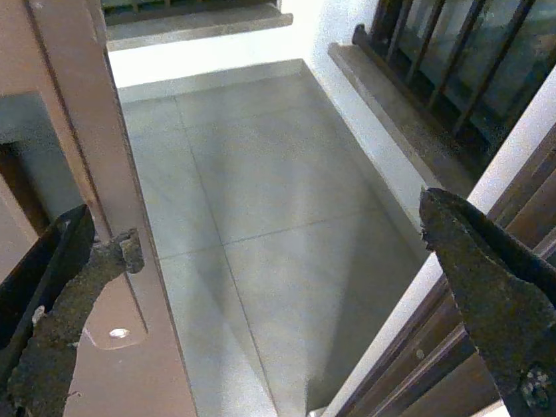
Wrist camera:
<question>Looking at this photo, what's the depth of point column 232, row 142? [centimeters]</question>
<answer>132.7 centimeters.</answer>
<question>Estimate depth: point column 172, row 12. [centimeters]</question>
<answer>132.6 centimeters.</answer>
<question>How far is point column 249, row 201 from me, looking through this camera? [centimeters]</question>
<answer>121.0 centimeters.</answer>
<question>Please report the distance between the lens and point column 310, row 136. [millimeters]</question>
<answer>1367 millimeters.</answer>
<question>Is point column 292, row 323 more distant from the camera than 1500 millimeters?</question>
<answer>No.</answer>
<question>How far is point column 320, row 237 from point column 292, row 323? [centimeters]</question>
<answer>25.2 centimeters.</answer>
